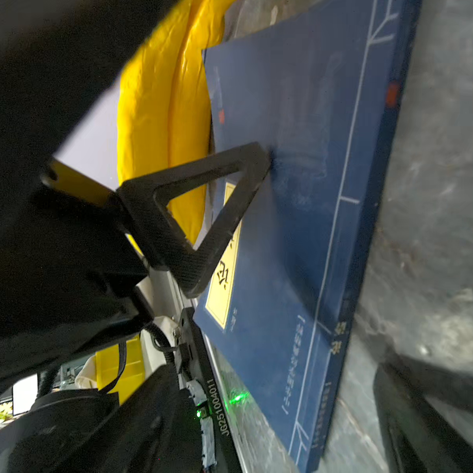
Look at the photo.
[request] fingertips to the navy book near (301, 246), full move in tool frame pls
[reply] right 1.4 centimetres, then up 2.6 centimetres, then forward 4.3 centimetres
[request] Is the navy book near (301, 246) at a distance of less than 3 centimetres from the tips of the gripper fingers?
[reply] no
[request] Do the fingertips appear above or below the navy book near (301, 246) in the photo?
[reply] below
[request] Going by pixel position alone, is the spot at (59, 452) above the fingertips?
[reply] no
